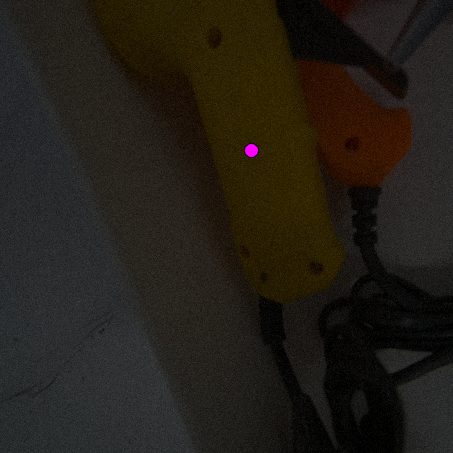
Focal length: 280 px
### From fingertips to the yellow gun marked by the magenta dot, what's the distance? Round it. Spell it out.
eight centimetres

